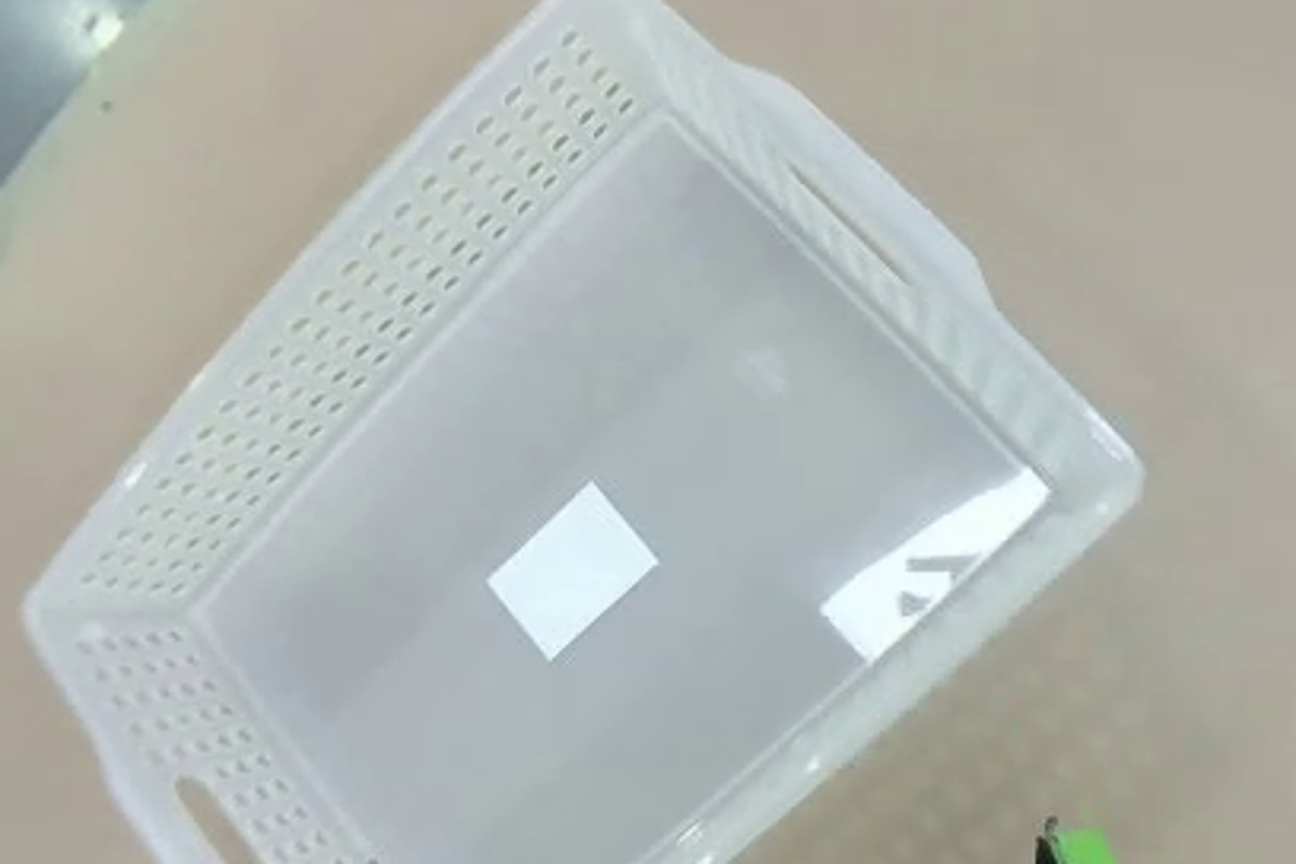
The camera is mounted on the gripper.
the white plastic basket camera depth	0.392 m
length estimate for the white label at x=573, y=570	0.053 m
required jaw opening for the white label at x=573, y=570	0.035 m
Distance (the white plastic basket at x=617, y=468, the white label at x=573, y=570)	0.038 m
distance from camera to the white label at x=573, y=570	0.394 m
